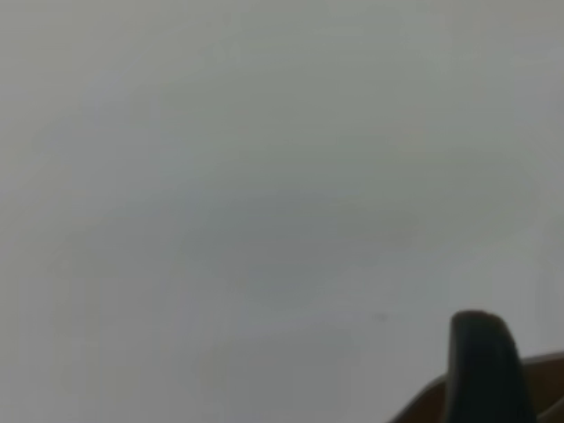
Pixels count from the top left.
How much distance separates the camera from the spot at (306, 313)? I'd say 47.8 cm.
Depth reading at the spot at (101, 401)? It's 46.5 cm away.
Tell me how far into the scene the spot at (465, 273) sits, measured from the camera. Roughly 48.3 cm from the viewpoint.
Tell me the distance from the viewpoint to the spot at (190, 198). It's roughly 50.9 cm from the lens.
From this vantage point, how far off is the spot at (47, 64)? Depth: 55.0 cm.
What's the depth to the spot at (109, 169)? Maybe 51.9 cm.
camera to the spot at (477, 55) distance pls I'd say 53.9 cm.
Now find how far the spot at (190, 198) is from the spot at (477, 55). About 20.6 cm.
